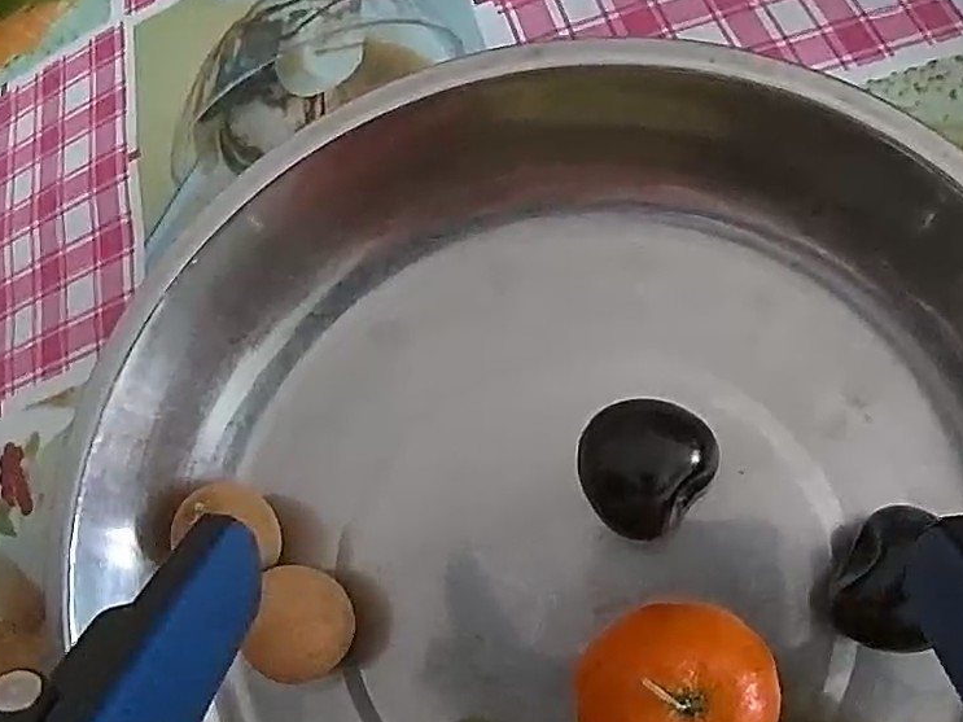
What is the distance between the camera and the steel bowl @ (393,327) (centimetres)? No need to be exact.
19
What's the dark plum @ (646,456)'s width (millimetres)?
26
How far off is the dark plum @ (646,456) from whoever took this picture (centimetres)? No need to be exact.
15
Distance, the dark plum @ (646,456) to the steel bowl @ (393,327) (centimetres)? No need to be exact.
7
